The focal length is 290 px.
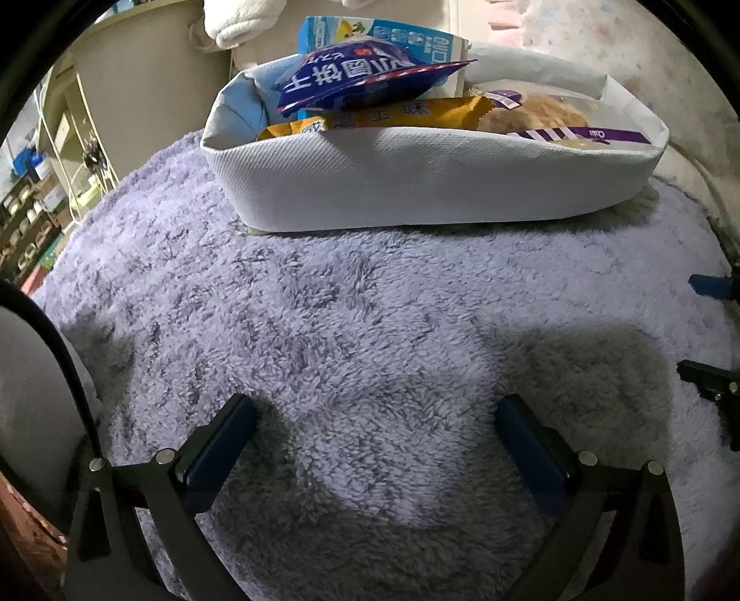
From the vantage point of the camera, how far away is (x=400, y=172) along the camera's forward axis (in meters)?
0.119

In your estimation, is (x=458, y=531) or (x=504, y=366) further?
(x=504, y=366)

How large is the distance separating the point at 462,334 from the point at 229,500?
4.96 inches

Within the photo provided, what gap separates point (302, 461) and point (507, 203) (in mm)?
162

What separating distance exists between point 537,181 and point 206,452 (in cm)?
18.4

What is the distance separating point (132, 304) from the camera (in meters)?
0.152

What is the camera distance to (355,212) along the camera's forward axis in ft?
0.490

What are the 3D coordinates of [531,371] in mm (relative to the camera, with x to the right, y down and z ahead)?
(68, 26, 110)

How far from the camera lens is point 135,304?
0.152m

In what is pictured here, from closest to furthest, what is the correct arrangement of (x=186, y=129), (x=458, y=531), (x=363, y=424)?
(x=458, y=531) → (x=363, y=424) → (x=186, y=129)

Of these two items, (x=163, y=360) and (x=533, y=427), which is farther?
(x=163, y=360)

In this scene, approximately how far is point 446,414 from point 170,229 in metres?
0.260

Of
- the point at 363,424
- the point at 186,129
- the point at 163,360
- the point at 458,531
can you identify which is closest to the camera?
the point at 458,531

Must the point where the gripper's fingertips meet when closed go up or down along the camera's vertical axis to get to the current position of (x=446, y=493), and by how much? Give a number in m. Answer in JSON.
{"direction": "down", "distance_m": 0.031}

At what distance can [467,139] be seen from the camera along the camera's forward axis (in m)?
0.099

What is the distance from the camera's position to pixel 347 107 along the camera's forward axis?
0.100 meters

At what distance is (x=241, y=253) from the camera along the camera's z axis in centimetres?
16.9

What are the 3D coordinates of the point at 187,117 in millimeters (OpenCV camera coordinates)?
(-408, -423, 399)

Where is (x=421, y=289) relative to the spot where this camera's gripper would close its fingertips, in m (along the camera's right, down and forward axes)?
(0.023, -0.047, 0.010)

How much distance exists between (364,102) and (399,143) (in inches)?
1.01

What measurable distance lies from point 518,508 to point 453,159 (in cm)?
14.6

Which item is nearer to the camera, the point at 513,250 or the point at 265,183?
the point at 265,183

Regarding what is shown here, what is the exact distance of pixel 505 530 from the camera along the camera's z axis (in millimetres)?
74

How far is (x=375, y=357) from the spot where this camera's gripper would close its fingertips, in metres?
0.018

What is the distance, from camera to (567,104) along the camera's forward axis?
12.8cm

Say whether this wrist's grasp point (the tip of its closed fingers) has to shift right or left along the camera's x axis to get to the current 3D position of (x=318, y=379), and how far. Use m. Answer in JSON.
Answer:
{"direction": "left", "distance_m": 0.025}

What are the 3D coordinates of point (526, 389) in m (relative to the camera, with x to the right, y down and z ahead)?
(0.064, 0.033, 0.106)
